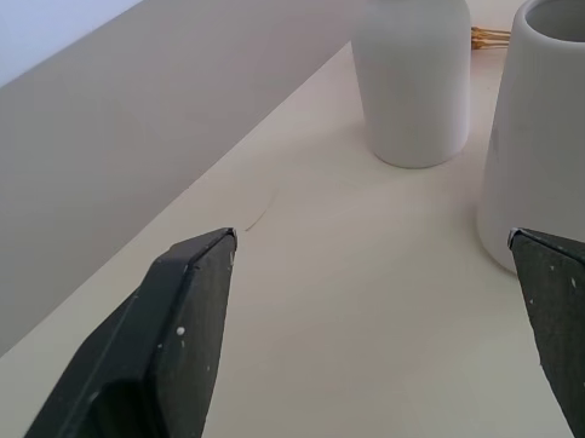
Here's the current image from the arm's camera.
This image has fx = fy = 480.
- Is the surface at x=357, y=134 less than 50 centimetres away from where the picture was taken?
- Yes.
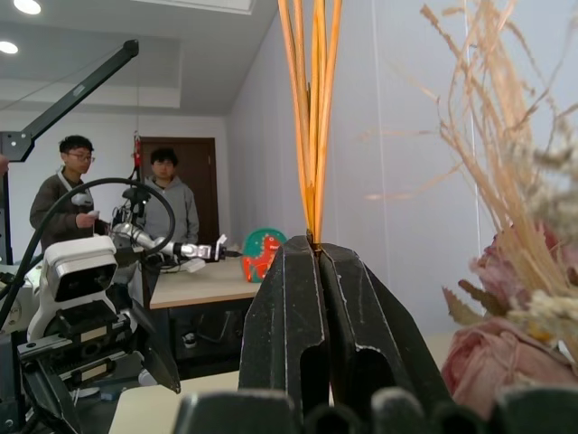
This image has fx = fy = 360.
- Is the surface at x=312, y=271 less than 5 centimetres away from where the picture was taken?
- No.
